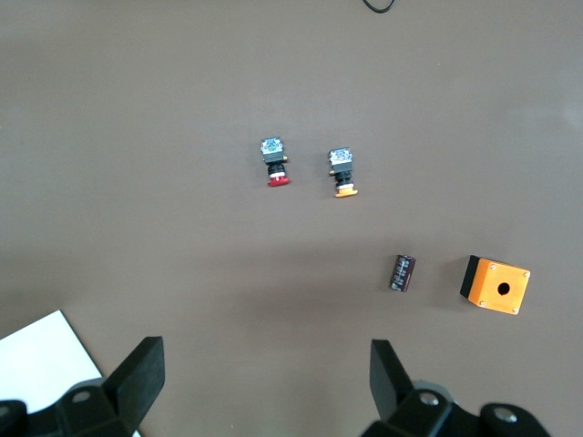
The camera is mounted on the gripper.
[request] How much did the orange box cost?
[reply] The photo can't show what the orange box cost, so I can't tell.
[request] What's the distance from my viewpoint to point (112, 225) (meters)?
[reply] Maybe 0.630 m.
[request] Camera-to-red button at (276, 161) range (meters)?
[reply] Looks like 0.593 m.
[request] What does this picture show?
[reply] Two black gripper fingers reach in over a plain grey-brown surface holding two small switch-like parts, one with a red end and one with a yellow end, a dark cylinder, an orange and black box, and part of a white flat item.
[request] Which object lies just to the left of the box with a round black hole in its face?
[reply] A small dark cylinder with pale printing on it lies just to the left of that box.
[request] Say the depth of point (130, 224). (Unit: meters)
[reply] About 0.630 m from the camera.
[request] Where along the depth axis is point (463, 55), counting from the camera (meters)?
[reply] Roughly 0.601 m from the viewpoint.
